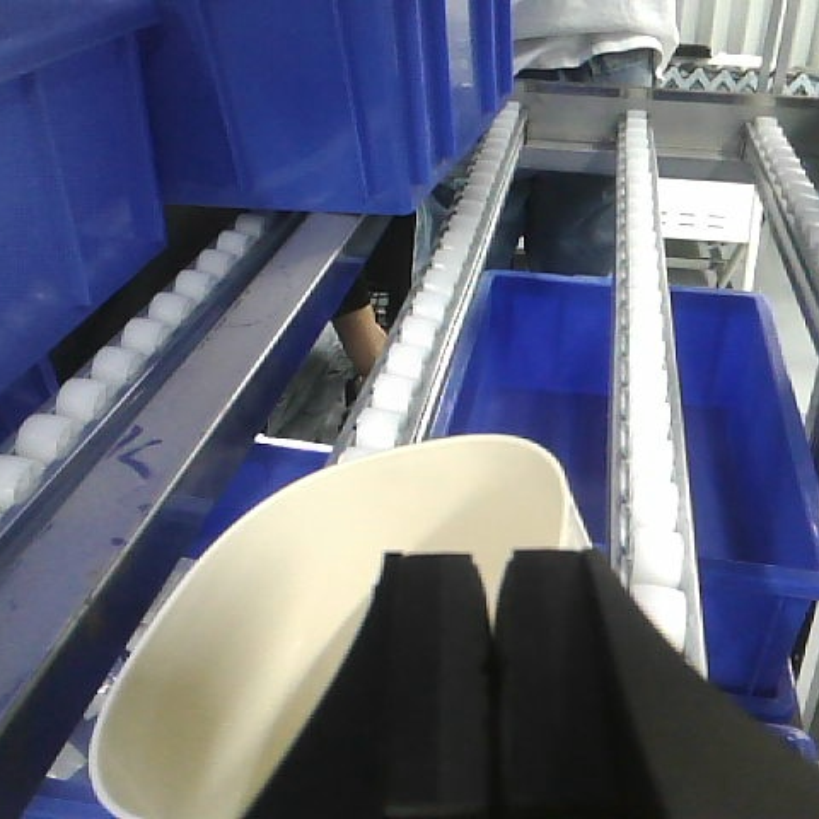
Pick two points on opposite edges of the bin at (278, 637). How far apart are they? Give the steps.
Real size ≈ 14.4 cm
Opposite edges: (93, 781), (529, 442)
Size in the image = √((529 - 93)² + (781 - 442)²) = 552 px
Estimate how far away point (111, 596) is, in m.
0.322
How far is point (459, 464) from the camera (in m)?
0.280
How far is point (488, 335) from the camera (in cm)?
106.7
